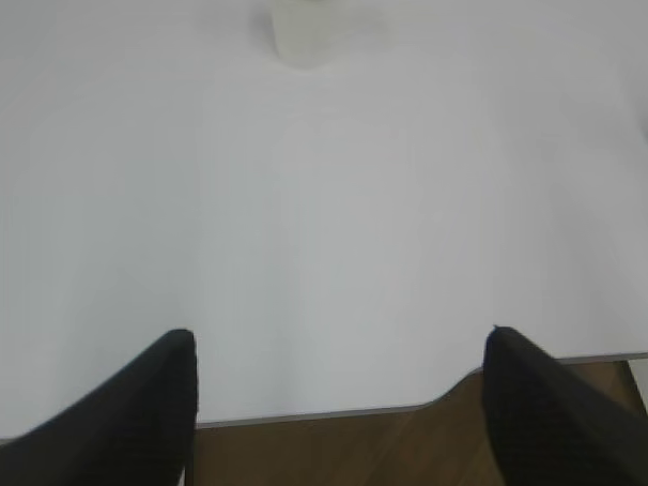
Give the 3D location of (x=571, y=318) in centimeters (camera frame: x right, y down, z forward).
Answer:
(18.4, 5.6, 39.4)

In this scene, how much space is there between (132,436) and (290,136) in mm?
394

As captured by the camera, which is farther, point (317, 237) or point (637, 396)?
point (637, 396)

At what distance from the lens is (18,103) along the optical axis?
17.44 inches

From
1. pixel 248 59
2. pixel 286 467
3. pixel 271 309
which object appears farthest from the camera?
pixel 286 467

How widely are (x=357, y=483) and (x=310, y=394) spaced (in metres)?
0.728

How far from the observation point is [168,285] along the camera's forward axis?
375 millimetres

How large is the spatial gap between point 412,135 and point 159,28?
0.264 m

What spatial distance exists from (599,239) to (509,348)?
0.381 metres

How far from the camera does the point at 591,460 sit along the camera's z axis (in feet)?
0.245

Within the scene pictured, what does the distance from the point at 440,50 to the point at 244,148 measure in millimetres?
237

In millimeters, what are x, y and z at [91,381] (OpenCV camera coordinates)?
(-146, 87, 337)

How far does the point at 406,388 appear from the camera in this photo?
1.168 ft

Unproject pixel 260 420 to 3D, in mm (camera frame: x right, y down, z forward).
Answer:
(-41, 113, 343)

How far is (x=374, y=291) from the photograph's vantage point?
0.390 meters

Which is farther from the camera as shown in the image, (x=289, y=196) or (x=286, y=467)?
(x=286, y=467)

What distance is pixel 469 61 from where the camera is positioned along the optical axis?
0.531m

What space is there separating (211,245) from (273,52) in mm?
221

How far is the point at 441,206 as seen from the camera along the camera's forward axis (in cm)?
43.6

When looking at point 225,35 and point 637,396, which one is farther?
point 637,396

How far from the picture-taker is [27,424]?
32.2cm

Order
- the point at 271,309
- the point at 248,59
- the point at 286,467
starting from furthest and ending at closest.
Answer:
the point at 286,467 > the point at 248,59 > the point at 271,309

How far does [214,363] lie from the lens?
35.1 centimetres
